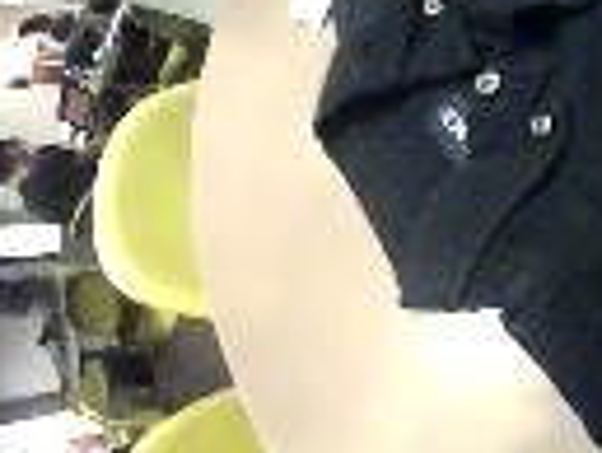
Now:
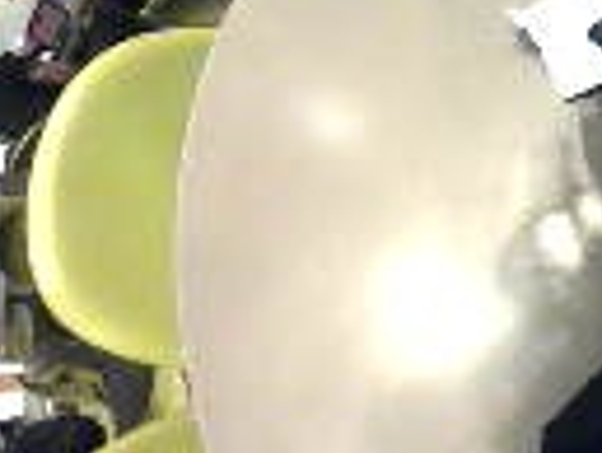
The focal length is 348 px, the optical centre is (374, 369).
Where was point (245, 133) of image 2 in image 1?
[226, 118]
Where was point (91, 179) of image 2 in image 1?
[143, 190]
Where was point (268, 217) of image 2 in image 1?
[239, 152]
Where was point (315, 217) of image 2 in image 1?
[258, 138]
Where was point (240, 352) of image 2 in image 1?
[232, 235]
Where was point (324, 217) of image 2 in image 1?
[261, 135]
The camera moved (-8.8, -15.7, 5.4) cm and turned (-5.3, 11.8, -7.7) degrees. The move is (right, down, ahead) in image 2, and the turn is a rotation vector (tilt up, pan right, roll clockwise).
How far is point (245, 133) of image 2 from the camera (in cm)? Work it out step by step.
Same point in image 1: (226, 118)
Lens distortion: too large to triangulate
Estimated depth ≈ 17.3 cm
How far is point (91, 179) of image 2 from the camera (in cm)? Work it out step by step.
Same point in image 1: (143, 190)
Lens distortion: too large to triangulate
Estimated depth ≈ 27.1 cm
